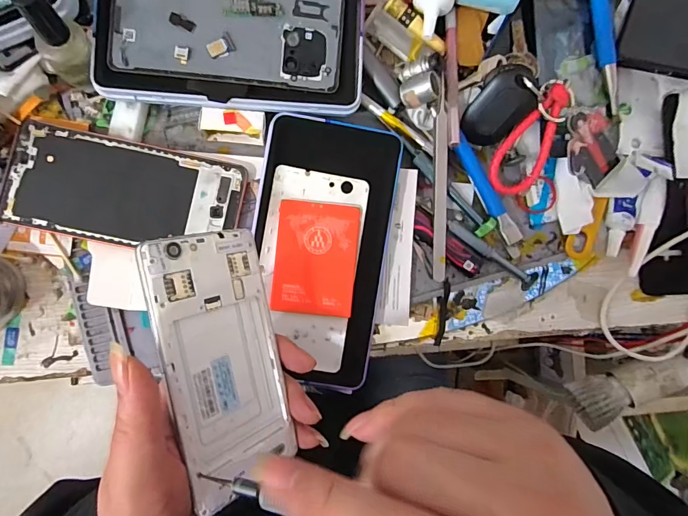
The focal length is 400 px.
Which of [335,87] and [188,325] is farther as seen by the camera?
[335,87]

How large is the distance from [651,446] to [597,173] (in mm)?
725

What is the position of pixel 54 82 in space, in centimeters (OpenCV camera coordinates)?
(-21.3, -12.9, 27.6)

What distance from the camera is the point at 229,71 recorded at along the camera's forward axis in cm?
27.7

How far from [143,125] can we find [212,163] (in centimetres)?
6.1

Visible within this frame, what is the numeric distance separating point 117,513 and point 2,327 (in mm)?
192

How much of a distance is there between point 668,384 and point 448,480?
0.363 meters

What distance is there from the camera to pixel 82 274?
0.898ft

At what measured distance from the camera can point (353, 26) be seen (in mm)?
291

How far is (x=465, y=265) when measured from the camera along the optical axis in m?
0.316

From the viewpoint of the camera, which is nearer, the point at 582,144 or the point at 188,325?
the point at 188,325

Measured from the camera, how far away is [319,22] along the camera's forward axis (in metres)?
0.287

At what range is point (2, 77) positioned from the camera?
0.853ft

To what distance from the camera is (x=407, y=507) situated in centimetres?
12.0

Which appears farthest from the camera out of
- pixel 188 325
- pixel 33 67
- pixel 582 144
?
pixel 582 144

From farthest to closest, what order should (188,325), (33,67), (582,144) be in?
(582,144)
(33,67)
(188,325)

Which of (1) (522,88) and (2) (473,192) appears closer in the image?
(1) (522,88)

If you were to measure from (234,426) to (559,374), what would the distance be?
1.537ft

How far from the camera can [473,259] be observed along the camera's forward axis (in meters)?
0.318

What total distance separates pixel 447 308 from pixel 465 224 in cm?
7.0

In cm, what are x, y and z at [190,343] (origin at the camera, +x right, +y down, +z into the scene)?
(-8.0, 4.5, 20.0)

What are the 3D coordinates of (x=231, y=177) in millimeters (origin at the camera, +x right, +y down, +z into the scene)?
(-83, -59, 285)

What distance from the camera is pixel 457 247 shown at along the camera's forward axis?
317 mm
